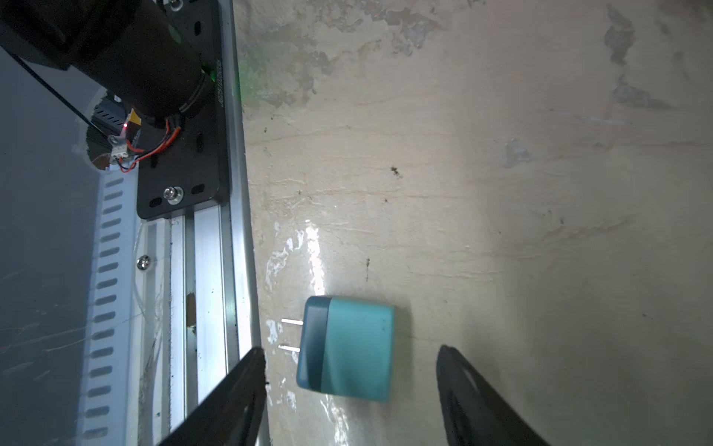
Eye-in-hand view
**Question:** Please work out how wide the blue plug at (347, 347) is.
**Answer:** 4cm.

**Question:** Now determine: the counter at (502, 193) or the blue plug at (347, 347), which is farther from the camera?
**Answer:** The counter.

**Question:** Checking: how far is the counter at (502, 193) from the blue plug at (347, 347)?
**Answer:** 12cm.

